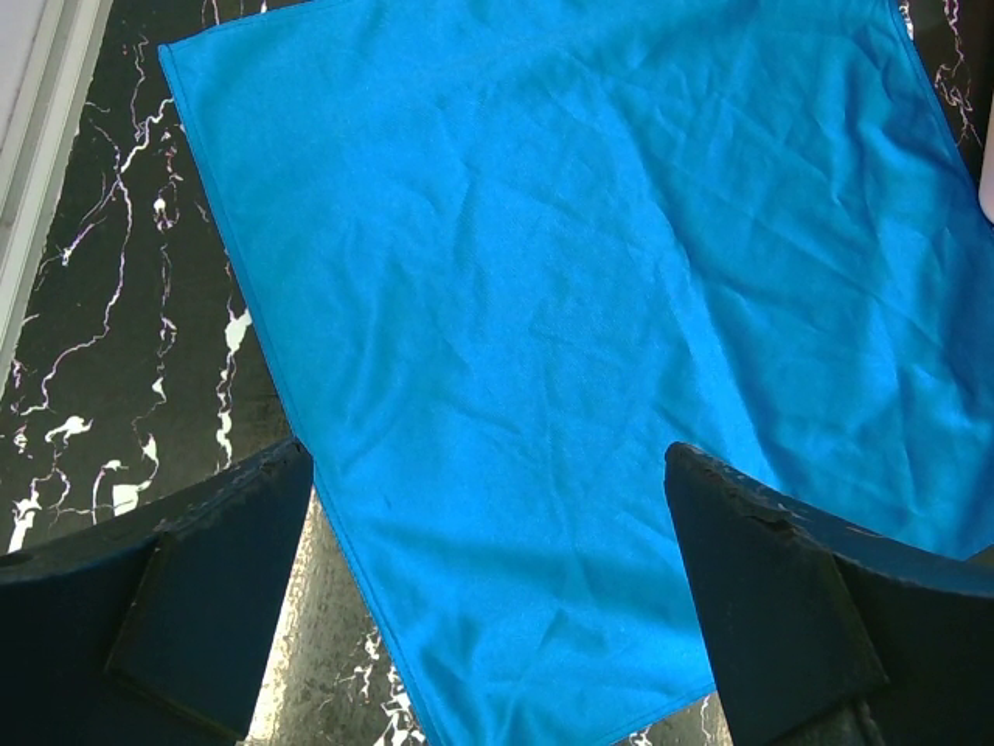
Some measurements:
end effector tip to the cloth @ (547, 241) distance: 249 millimetres
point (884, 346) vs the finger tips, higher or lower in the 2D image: higher
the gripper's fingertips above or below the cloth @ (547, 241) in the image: below
